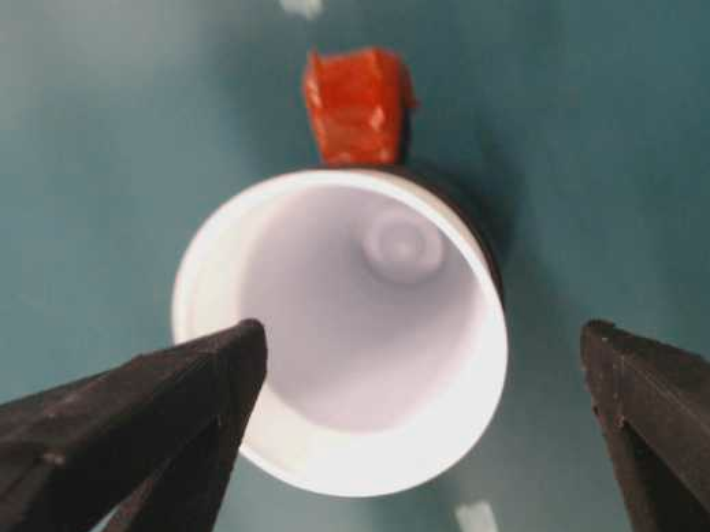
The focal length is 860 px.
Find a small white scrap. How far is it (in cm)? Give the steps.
Location: (475, 517)
Endpoints: (462, 531), (495, 520)
Apparent size = sqrt((495 - 462)^2 + (531 - 520)^2) = 35 px
Physical size ≈ 1.3 cm
Depth = focal length * physical size / apparent size = 860 * 1.3 / 35 = 31.9 cm
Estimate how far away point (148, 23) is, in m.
0.268
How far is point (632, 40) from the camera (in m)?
0.263
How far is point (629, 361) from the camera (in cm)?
10.0
